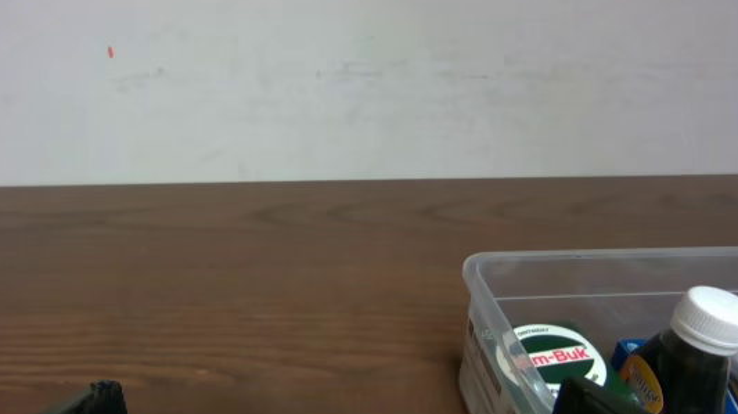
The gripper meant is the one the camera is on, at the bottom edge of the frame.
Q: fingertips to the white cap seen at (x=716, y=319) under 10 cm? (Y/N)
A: N
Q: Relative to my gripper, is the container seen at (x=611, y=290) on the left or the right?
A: right
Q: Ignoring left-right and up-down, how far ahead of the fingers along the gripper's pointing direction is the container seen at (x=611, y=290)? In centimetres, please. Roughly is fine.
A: 18
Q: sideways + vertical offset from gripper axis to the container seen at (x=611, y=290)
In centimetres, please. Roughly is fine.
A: 19 to the right; 9 down
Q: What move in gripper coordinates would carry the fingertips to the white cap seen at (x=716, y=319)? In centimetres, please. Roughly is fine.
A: 18 to the right; 5 down; 10 forward
